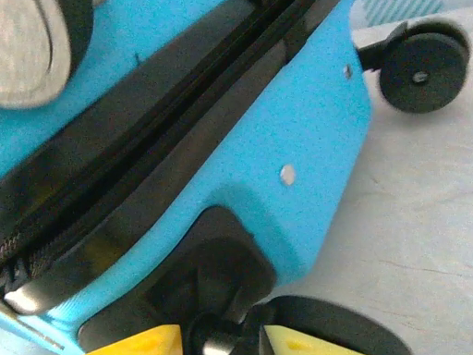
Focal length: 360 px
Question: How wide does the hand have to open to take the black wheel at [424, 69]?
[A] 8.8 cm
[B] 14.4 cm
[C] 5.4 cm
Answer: C

